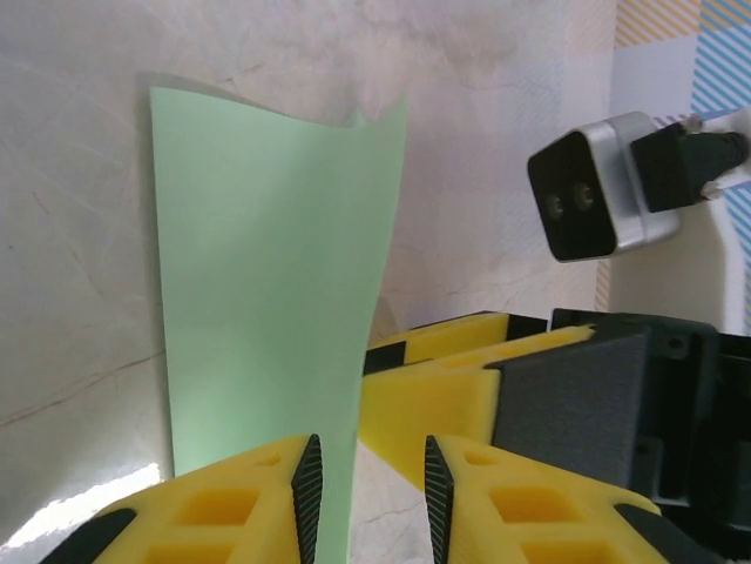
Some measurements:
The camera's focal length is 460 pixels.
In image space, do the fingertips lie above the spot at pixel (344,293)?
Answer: No.
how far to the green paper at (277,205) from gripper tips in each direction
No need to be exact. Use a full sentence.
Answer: Relative to the gripper's fingertips, the green paper is positioned 1 in to the left, 1 in up and 2 in forward.
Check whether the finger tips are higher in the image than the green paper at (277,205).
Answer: No.
